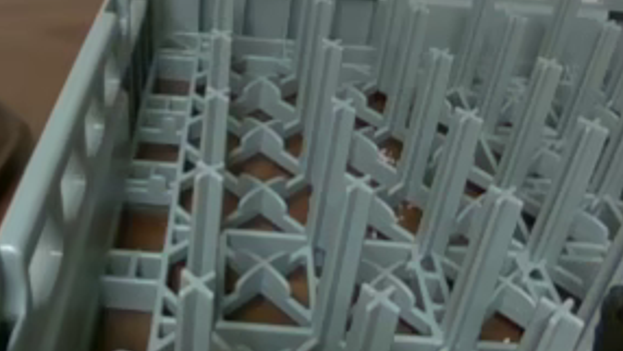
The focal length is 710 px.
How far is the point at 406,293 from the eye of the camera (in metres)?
0.320

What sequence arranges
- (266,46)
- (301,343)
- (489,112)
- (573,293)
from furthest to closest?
(266,46)
(489,112)
(573,293)
(301,343)

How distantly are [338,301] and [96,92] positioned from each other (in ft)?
0.422

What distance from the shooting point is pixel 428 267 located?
0.339 m

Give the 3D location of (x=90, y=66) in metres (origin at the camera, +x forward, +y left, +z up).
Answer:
(0.274, 0.089, 0.044)

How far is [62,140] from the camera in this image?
236 mm

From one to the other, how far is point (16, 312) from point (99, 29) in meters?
0.145

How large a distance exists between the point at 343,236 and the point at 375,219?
0.093 m

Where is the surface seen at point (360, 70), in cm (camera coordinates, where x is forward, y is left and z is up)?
(48.7, -3.2, 7.2)

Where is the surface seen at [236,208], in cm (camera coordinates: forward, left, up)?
(34.4, 3.7, -1.5)

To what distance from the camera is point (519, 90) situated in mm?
469

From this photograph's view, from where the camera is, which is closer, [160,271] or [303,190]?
[160,271]

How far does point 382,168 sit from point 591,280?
113mm

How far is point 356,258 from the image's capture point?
0.902 feet

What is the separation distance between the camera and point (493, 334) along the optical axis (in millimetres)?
320

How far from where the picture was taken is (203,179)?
0.254 m

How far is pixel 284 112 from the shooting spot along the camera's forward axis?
16.83 inches

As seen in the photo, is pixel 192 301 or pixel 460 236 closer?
pixel 192 301

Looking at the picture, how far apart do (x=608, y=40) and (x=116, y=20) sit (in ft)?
0.958

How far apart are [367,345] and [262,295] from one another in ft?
0.328

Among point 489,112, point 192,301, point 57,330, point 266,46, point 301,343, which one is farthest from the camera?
point 266,46

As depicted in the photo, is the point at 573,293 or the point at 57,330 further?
the point at 573,293

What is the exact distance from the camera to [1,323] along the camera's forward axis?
193 mm
